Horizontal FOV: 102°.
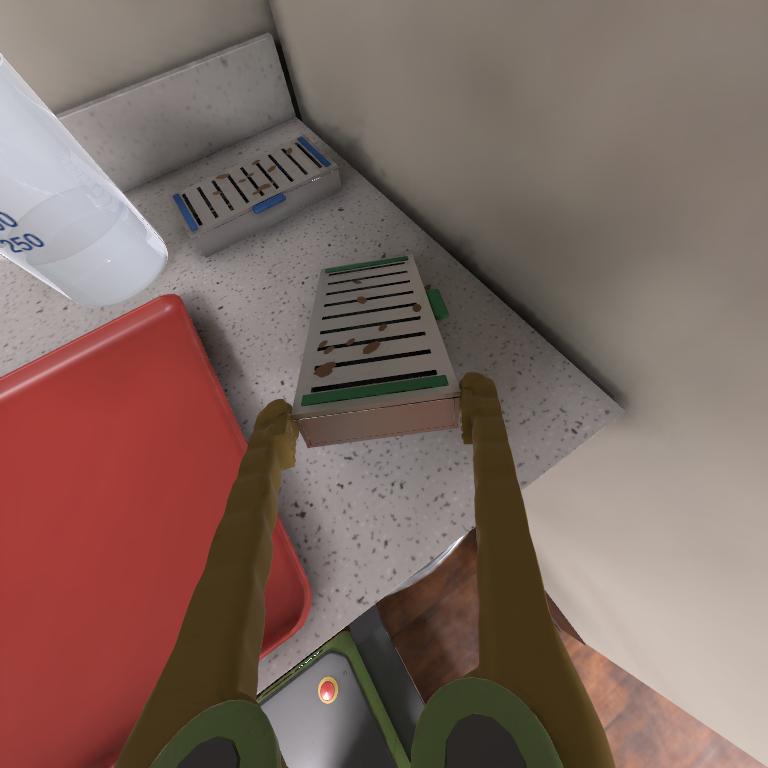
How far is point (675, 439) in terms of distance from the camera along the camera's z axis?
23.4 centimetres

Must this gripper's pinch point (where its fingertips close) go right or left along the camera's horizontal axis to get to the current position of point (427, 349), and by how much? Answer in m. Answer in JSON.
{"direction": "right", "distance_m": 0.031}

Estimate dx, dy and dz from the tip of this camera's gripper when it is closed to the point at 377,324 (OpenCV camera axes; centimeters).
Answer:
(-0.1, -5.5, 4.6)

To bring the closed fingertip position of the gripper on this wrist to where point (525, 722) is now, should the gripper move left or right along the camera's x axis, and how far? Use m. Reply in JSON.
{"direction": "right", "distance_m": 0.022}

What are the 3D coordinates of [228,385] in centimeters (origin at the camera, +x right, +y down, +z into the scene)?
(-14.6, 0.1, 28.8)

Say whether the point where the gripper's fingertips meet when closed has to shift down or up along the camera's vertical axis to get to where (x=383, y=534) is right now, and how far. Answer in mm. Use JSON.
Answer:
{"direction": "down", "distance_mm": 96}

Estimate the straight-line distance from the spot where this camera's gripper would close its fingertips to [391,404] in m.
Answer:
0.013

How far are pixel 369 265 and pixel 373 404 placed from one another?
17.7cm

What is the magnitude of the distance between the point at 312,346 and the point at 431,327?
3.17 inches

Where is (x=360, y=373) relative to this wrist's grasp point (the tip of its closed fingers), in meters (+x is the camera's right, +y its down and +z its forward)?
(-0.010, -0.019, 0.007)

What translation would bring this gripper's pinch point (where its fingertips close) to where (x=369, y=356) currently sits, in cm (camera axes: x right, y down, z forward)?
(-0.5, -2.9, 1.7)

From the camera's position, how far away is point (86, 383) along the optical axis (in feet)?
0.984

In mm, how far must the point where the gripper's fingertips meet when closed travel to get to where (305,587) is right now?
128

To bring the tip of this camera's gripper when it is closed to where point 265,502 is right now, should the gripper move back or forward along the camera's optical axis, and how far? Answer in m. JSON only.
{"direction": "back", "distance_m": 0.075}

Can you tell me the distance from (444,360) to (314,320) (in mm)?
108

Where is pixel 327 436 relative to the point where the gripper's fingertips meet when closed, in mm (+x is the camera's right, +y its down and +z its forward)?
(-29, 18, 4)

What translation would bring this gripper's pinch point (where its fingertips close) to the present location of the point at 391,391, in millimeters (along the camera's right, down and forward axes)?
(8, -8, -9)

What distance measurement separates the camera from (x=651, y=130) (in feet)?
0.496

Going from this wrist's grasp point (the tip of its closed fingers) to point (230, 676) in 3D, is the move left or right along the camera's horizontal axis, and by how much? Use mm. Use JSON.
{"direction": "left", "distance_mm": 22}

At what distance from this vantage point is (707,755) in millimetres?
774
